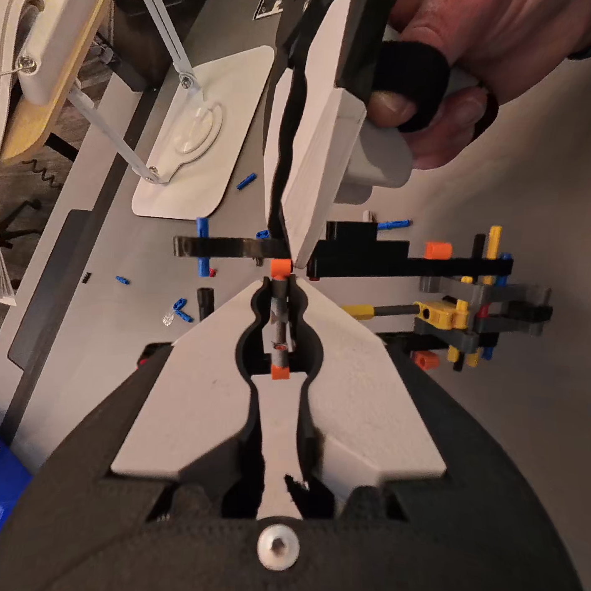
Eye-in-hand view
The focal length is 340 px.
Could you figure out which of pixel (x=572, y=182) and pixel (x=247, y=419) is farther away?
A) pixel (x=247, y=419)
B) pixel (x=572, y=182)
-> B
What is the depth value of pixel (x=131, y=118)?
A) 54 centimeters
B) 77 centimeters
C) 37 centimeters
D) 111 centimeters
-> A
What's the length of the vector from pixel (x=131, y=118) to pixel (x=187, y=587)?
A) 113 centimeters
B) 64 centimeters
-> B
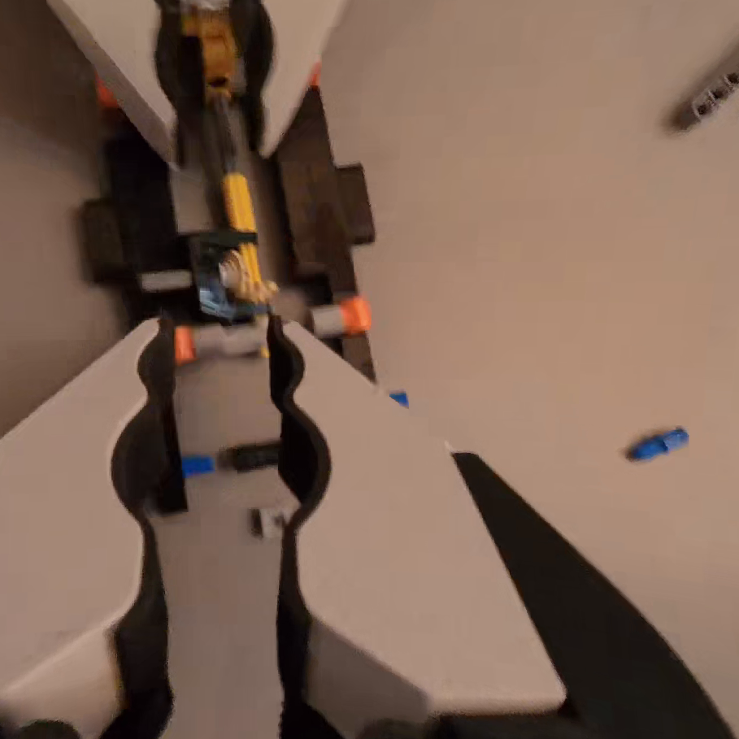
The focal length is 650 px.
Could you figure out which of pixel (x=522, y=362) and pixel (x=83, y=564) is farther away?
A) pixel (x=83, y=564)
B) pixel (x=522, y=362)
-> B
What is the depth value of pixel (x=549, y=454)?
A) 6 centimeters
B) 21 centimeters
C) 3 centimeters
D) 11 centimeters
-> B
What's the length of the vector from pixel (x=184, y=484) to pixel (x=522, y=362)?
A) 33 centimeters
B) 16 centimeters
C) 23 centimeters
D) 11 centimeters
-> D
